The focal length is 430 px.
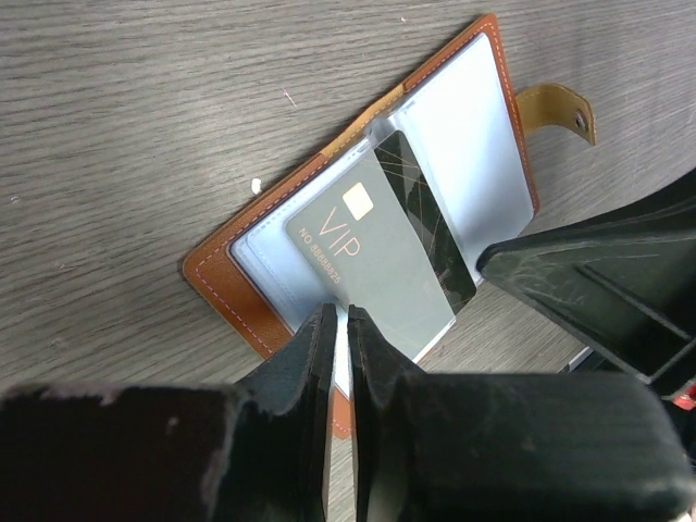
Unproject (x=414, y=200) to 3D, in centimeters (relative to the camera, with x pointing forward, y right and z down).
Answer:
(16.2, 2.5, -2.4)

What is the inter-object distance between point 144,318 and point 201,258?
0.077 ft

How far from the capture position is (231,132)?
0.411ft

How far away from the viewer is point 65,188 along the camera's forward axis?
0.342 ft

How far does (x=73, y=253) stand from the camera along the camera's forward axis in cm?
10.9

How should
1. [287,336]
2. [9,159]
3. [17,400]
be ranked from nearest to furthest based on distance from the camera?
1. [17,400]
2. [9,159]
3. [287,336]

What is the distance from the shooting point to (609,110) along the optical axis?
0.26 meters

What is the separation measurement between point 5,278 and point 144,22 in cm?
7.1

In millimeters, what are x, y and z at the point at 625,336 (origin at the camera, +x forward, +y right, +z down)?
(174, 114, 30)

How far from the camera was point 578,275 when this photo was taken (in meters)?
0.17

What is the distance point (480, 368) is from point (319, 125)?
0.543 ft

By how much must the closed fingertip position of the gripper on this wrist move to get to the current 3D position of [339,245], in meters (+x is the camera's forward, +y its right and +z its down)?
(-0.002, 0.000, -0.024)

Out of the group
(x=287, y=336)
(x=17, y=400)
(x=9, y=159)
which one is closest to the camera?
(x=17, y=400)

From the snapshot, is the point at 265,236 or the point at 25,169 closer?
the point at 25,169

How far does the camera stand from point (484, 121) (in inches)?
6.99

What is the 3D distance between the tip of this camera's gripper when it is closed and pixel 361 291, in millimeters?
13

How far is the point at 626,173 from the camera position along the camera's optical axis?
292mm

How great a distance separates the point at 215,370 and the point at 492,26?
171mm

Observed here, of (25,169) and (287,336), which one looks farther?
(287,336)

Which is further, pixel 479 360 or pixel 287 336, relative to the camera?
pixel 479 360

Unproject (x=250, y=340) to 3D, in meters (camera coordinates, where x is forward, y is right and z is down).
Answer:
(0.142, -0.033, 0.026)

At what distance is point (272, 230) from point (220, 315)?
32 mm

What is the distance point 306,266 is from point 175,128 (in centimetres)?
5.7

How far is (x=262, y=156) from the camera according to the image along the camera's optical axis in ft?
0.44

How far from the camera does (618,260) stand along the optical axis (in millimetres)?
161

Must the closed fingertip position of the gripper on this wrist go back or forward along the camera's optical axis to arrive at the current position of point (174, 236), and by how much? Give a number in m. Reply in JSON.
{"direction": "back", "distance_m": 0.027}

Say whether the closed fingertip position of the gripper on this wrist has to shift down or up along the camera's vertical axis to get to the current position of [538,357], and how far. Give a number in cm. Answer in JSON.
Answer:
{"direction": "down", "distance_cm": 4.4}
